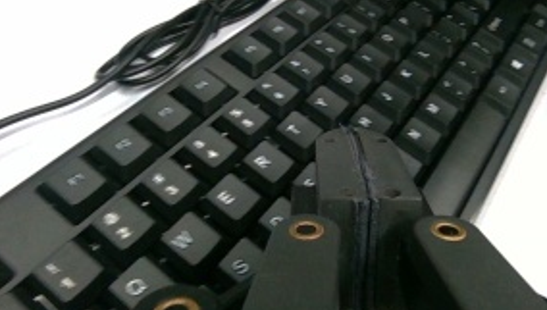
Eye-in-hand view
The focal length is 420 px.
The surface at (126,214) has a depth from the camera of 13.6 cm.
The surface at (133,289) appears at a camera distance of 12.4 cm.
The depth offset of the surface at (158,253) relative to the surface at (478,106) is -4.7 cm.
